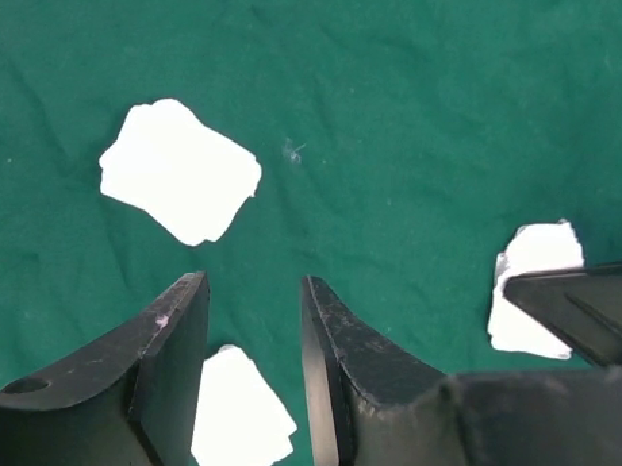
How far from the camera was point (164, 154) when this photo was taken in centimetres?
24.9

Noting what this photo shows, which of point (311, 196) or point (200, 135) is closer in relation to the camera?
point (200, 135)

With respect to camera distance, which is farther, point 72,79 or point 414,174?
point 414,174

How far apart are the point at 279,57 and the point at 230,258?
108 mm

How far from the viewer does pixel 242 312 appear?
0.960ft

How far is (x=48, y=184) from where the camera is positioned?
24.3 cm

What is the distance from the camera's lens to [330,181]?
0.961ft

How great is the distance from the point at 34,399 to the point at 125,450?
0.059ft

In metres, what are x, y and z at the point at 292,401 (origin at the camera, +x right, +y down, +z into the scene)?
(-0.011, 0.101, 0.316)

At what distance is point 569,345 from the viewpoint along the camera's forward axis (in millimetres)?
314

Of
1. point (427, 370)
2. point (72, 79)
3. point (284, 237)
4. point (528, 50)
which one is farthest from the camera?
point (528, 50)

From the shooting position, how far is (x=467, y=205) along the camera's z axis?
12.87 inches

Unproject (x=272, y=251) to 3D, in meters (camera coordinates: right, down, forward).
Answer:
(-0.022, 0.010, 0.290)

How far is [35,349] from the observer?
25.9 cm

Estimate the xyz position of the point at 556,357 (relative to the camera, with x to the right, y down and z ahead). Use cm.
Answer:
(15.7, 8.0, 35.0)

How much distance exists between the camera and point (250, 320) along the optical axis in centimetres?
29.5

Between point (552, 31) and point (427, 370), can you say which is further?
point (552, 31)

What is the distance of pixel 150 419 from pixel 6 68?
20.5 cm

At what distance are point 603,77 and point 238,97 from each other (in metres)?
0.23

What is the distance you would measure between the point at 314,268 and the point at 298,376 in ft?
0.22

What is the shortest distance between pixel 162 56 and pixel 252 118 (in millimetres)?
53

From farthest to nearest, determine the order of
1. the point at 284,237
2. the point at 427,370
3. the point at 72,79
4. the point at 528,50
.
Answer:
the point at 528,50 → the point at 284,237 → the point at 72,79 → the point at 427,370

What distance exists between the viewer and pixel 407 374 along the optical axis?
0.261 feet
